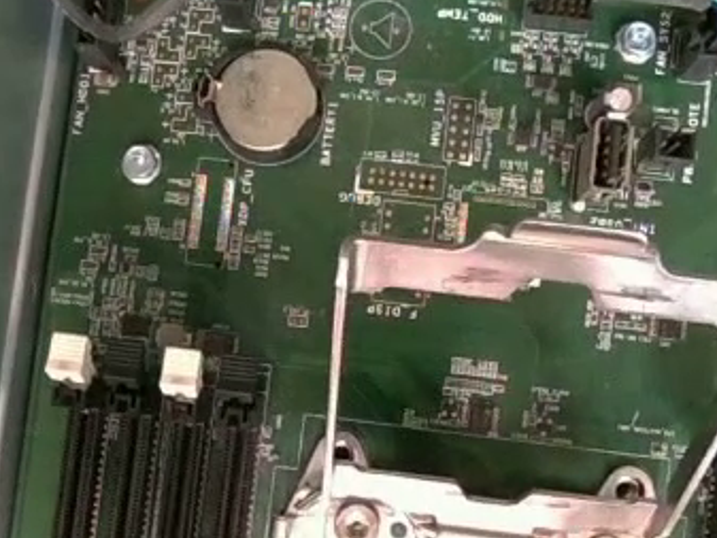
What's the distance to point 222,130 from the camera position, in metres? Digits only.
0.165

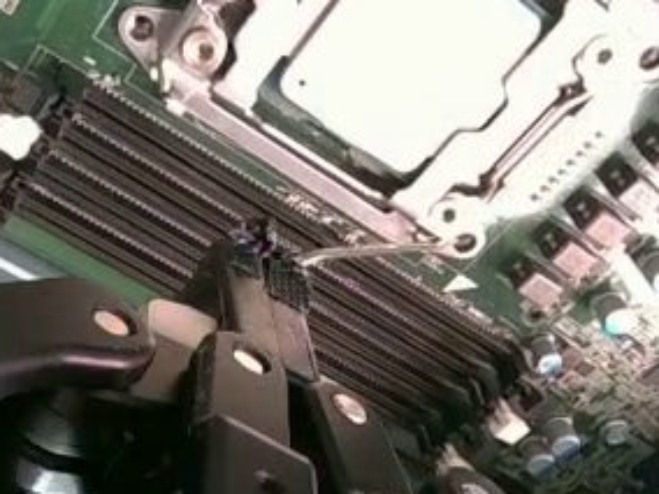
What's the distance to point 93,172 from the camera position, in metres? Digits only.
0.209

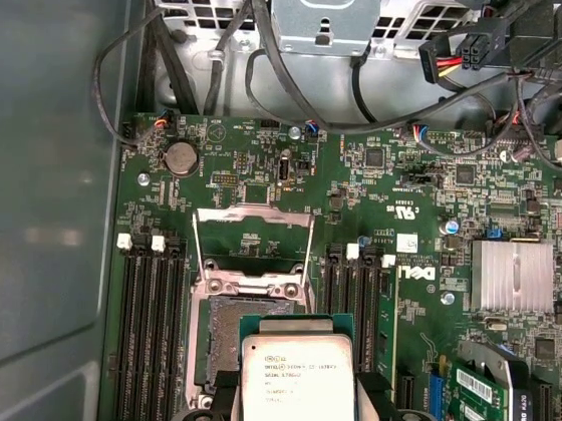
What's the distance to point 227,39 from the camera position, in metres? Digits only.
0.268

